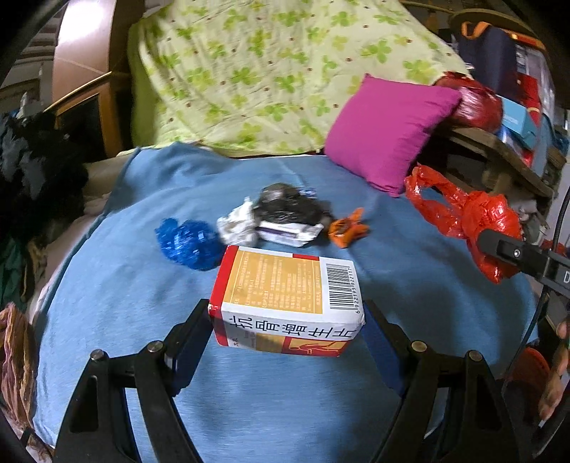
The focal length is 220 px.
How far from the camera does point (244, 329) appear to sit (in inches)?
4.18

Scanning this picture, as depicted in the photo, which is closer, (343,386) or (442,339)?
(343,386)

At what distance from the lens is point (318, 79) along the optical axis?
2.427 feet

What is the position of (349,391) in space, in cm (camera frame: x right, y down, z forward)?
(5.9, 13.4, 16.0)

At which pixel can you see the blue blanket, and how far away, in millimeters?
(124,291), 238 millimeters

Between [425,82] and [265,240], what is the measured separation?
0.710 metres

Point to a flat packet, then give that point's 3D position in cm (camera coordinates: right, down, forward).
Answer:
(288, 234), at (0.6, -1.5, 30.2)

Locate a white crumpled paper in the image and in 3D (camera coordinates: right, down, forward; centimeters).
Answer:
(239, 224), at (-6.4, -2.9, 30.3)

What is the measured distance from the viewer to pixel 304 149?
83.0cm

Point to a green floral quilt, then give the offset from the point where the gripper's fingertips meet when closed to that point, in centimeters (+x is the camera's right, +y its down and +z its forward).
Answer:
[267,71], offset (-7.4, -80.5, 61.6)

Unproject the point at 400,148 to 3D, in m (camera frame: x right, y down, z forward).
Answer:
(0.282, -0.234, 0.441)

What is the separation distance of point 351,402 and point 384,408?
0.108ft

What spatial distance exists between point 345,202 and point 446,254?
0.231m

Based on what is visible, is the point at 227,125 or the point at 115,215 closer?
the point at 115,215

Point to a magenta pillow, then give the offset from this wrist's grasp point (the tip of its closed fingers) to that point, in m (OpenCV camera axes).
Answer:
[388, 131], offset (0.265, -0.321, 0.325)

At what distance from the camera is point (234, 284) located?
109mm

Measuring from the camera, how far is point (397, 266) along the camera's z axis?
11.43 inches

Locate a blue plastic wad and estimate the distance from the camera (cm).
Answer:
[188, 242], 26.1 cm

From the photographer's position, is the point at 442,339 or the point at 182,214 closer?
the point at 442,339

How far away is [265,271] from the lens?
11.7 cm

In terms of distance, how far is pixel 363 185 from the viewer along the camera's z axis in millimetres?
526

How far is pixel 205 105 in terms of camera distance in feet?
2.342

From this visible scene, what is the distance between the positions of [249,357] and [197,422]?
86mm
